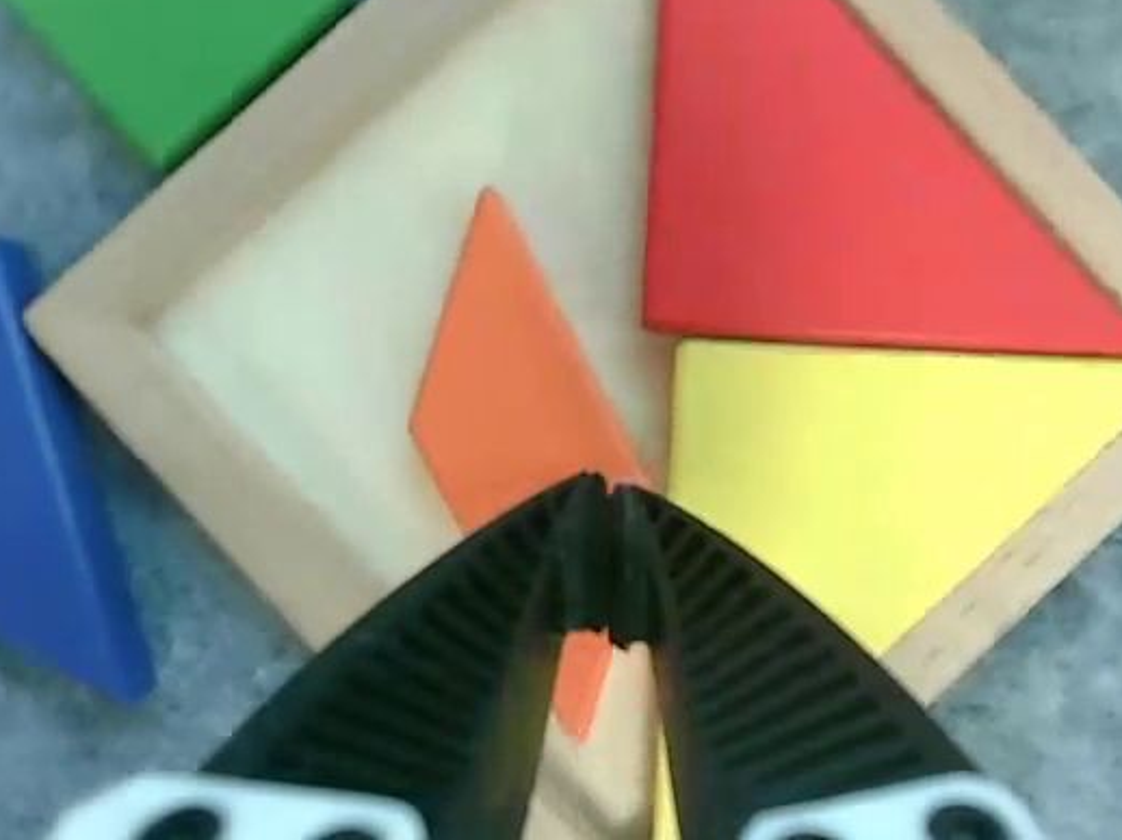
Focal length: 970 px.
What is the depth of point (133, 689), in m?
0.13
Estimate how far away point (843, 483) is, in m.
0.13
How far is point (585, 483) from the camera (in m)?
0.12
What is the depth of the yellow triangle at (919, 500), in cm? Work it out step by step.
Physical span ~ 3.6 cm
Endpoints: (914, 623), (926, 353)
Span in pixels = sqrt((926 - 914)**2 + (623 - 353)**2) = 270 px
Distance = focal length * physical span / span in pixels = 970 * 3.6 / 270 = 12.9 cm
